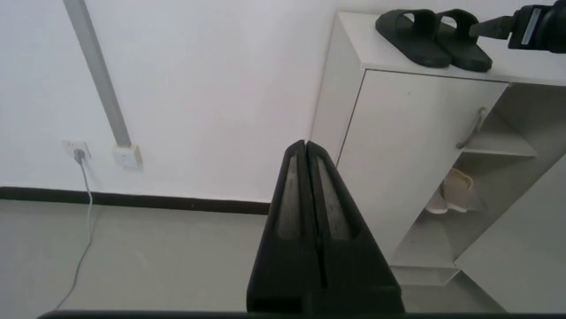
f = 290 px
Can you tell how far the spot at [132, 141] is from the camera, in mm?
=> 911
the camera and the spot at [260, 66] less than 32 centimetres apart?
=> no
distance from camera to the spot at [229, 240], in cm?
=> 107.5
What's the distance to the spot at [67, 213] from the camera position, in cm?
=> 108.8
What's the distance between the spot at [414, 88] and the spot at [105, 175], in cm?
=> 101.1
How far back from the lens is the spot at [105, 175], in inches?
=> 40.2
